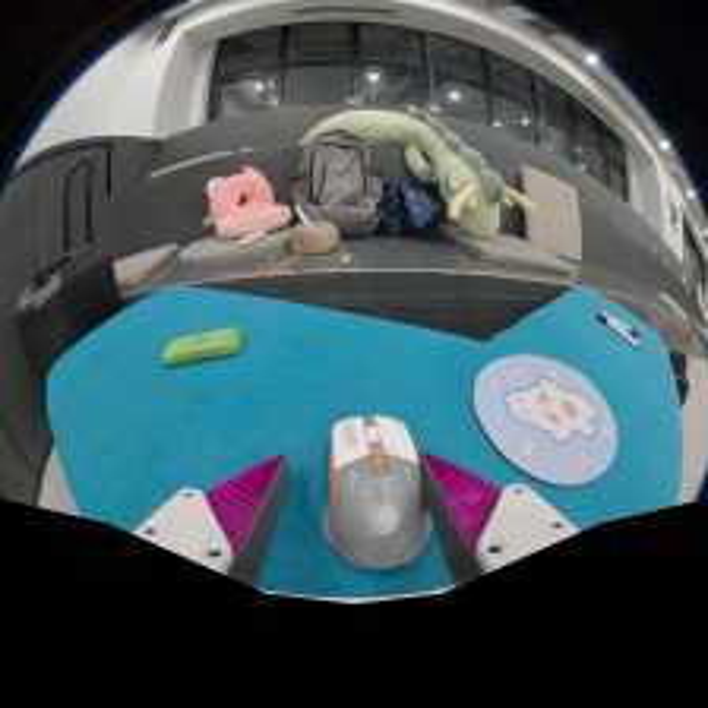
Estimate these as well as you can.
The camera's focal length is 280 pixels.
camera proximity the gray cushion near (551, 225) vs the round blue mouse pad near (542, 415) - the round blue mouse pad
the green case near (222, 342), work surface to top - 2.2 centimetres
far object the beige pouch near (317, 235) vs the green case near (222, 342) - the beige pouch
